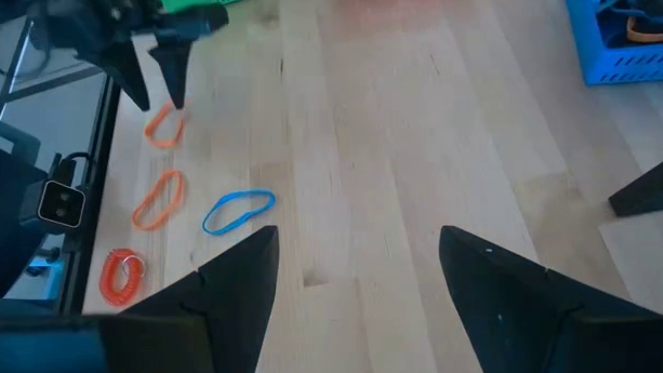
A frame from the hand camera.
Please tell me whether the spot at pixel <178, 98> or the spot at pixel <612, 74> is farther from the camera.
(A) the spot at pixel <178, 98>
(B) the spot at pixel <612, 74>
(A) the spot at pixel <178, 98>
what is distance of the spot at pixel <375, 308> to the camera
(A) 144 millimetres
(B) 282 millimetres
(B) 282 millimetres
Which is farther out, the spot at pixel <597, 36> or the spot at pixel <263, 78>?
(A) the spot at pixel <263, 78>
(B) the spot at pixel <597, 36>
(A) the spot at pixel <263, 78>
